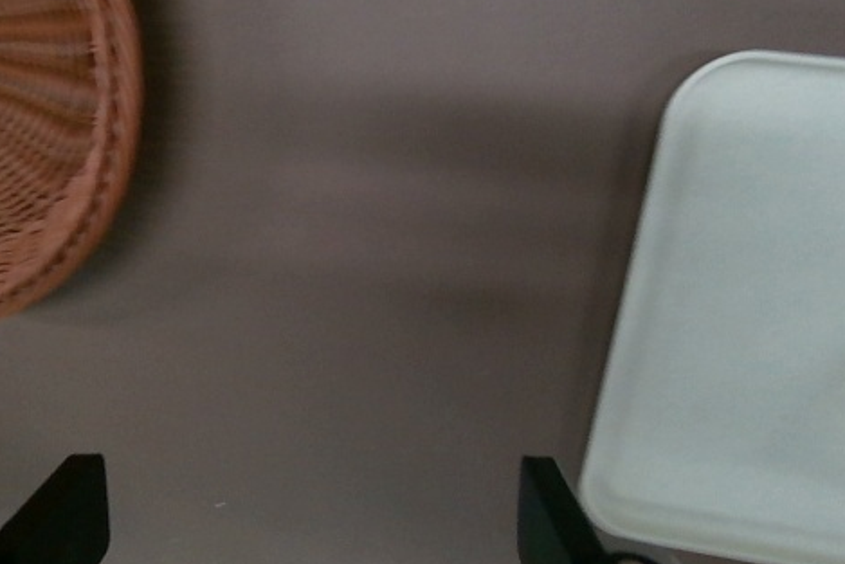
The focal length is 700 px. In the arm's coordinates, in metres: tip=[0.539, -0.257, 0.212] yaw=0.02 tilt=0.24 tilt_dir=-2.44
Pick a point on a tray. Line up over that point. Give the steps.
Tray: at (782, 301)
Where the gripper would land: (421, 215)
Offset right in the image ≈ 0.178 m
Offset up in the image ≈ -0.037 m
Image right, in the arm's axes = (cos(yaw), sin(yaw)) = (cos(0.02), sin(0.02)) = (1.000, 0.020)
Image up, in the arm's axes = (-sin(yaw), cos(yaw)) = (-0.020, 1.000)
Move = offset right × image right + offset up × image up = 0.178 × (1.000, 0.020) + (-0.037) × (-0.020, 1.000) = (0.179, -0.033) m
Goal = tip + move = (0.539, -0.257) + (0.179, -0.033) = (0.718, -0.290) m
Length of the move = √(0.179² + (-0.033)²) = 0.182 m
Already lined up (within 0.02 m)? 0.182 ≥ 0.02, so no
